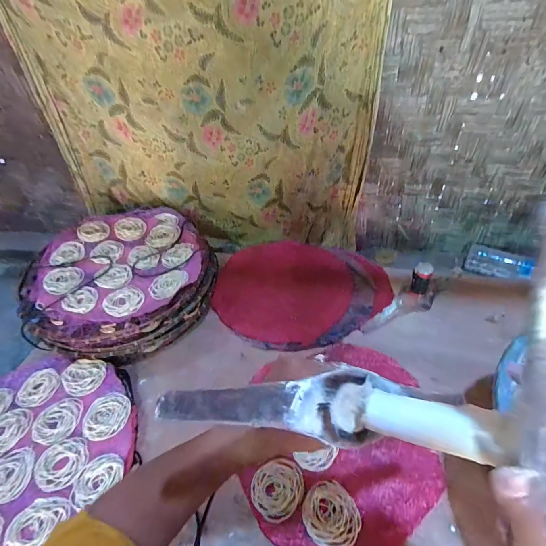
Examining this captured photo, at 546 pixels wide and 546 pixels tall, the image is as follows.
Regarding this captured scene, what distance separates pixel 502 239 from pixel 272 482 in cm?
89.5

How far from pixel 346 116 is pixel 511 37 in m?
0.34

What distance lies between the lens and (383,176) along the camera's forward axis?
0.90 metres

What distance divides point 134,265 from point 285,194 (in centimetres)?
41.5

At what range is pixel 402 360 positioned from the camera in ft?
2.12

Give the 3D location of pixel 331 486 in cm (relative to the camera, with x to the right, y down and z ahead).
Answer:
(8.8, 32.3, 49.3)

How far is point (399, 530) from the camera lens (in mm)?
448

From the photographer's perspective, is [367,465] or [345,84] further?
[345,84]

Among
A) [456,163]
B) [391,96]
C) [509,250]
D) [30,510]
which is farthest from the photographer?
[509,250]

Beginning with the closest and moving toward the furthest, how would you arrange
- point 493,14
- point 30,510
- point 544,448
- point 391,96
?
point 544,448 < point 30,510 < point 493,14 < point 391,96

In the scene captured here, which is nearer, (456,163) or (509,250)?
(456,163)

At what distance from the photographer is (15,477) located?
1.728ft

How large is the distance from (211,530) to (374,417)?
0.37 meters

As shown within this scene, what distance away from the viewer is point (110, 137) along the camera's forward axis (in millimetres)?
837

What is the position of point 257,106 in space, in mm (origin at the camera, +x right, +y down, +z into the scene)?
(-34, -365, 710)

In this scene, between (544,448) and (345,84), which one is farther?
(345,84)

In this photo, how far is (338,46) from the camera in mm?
649

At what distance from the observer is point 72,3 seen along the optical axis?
644 millimetres

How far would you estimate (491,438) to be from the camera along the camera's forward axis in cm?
21.2

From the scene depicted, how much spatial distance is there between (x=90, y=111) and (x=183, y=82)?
26.9 centimetres

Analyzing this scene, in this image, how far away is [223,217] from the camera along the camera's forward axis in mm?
952

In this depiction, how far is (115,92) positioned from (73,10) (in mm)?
153

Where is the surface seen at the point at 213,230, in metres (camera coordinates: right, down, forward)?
(-0.180, -0.129, 0.991)
